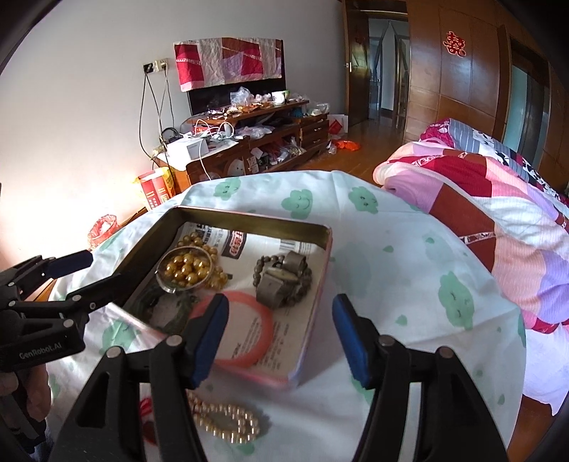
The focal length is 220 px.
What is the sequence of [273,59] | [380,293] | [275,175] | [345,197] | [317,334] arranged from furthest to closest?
[273,59]
[275,175]
[345,197]
[380,293]
[317,334]

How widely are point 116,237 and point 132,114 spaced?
1.207m

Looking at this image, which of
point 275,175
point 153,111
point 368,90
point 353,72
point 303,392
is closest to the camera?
point 303,392

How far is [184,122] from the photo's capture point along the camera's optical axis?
1234 mm

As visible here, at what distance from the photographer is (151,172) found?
1172 millimetres

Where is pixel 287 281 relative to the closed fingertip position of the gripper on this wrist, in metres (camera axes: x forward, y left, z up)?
(0.048, -0.007, 0.004)

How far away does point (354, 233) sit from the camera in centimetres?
25.4

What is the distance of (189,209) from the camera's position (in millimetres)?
248

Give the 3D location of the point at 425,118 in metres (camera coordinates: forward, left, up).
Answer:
(1.910, -1.843, 1.544)

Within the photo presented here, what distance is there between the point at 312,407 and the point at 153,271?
22.1 cm

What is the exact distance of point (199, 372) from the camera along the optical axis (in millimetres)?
65

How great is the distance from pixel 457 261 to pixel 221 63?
1.569 m

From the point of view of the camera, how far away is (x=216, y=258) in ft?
0.779

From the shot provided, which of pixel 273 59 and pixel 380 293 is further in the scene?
pixel 273 59

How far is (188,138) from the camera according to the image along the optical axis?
41.41 inches

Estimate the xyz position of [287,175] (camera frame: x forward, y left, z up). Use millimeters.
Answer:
(353, -17, 111)

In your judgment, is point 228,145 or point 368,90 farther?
point 368,90

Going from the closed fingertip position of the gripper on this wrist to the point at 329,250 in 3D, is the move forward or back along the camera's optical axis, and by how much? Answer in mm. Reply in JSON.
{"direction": "forward", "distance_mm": 53}

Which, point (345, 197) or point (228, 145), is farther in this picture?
point (228, 145)

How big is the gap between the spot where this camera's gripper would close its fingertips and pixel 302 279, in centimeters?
7.7

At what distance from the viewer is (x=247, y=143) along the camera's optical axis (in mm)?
1225

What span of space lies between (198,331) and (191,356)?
14 mm

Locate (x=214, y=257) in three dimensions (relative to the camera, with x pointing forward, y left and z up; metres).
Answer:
(0.236, 0.070, -0.017)

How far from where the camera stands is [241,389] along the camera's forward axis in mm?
140

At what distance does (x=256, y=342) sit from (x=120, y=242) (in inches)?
9.93

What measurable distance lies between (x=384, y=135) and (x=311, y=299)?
3.244 m

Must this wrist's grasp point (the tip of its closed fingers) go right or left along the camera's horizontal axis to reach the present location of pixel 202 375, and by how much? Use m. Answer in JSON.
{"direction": "left", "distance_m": 0.029}
